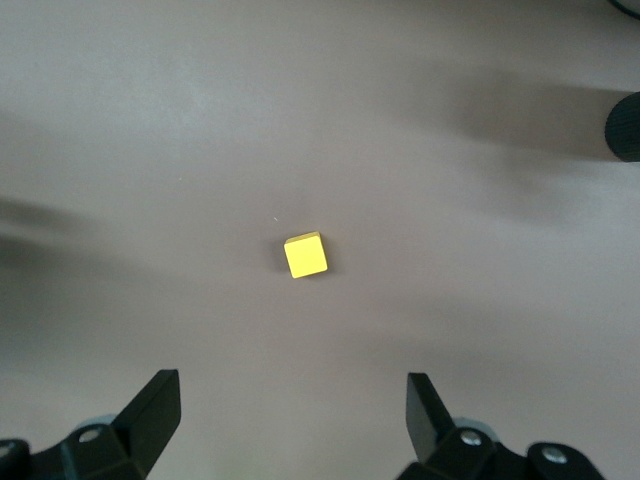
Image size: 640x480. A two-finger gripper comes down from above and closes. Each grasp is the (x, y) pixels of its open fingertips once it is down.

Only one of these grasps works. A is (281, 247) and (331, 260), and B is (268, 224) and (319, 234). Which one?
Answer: A

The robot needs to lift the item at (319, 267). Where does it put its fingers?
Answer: [[283, 259], [330, 246]]

